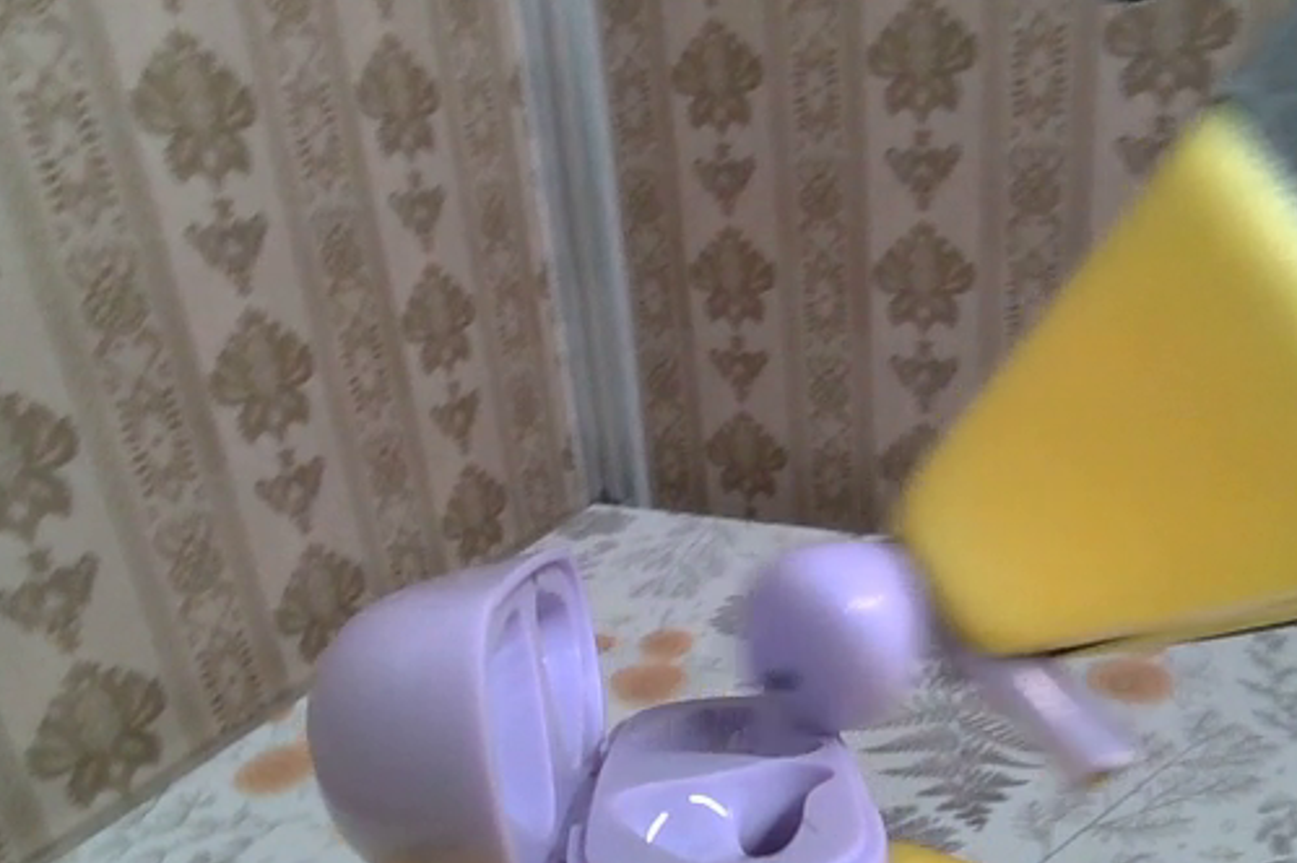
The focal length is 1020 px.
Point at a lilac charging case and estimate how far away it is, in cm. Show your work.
Position in the image: (708, 835)
Edge pixels: (352, 843), (885, 843)
Span in the image = 885 − 352 = 533 px
True span ≈ 3.3 cm
Distance = focal length × true span ÷ span in the image = 1020 × 3.3 ÷ 533 = 6.3 cm
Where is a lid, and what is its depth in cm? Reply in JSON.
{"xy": [456, 705], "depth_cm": 5.8}
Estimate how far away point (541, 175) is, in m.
0.731
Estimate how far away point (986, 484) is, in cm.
7.6
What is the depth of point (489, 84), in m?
0.676
